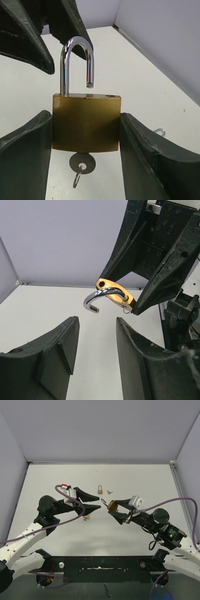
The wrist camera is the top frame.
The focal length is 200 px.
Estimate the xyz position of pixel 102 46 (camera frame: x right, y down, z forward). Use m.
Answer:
(0.010, -0.224, 0.822)

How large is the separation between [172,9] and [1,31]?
27.63 inches

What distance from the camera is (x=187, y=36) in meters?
0.701

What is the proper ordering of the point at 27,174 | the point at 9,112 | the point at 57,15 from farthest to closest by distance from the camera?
the point at 9,112, the point at 57,15, the point at 27,174

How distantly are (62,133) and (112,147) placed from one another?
3.6cm

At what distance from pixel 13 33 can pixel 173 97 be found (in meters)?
0.633

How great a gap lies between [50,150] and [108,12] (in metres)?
0.911

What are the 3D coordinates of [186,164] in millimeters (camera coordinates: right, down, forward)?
(21, 16, 50)

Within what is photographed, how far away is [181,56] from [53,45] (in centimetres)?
48.0

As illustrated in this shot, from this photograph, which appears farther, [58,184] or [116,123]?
[58,184]

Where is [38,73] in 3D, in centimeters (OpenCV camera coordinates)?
(-19.6, -8.5, 62.9)

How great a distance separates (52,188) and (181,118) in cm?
43.9

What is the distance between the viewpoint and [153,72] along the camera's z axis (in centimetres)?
77.6

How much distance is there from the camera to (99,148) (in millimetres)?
138

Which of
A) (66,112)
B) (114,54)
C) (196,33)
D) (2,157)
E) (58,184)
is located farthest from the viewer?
(114,54)

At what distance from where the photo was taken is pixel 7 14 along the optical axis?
0.149 m

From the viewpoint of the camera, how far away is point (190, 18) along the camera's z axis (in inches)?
26.50

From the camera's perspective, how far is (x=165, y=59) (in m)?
0.808

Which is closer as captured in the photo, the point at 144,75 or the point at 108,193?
the point at 108,193

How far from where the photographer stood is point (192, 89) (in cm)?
74.5

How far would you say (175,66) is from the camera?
77.6cm

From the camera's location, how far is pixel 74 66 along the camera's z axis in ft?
2.272

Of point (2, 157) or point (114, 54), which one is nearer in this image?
point (2, 157)
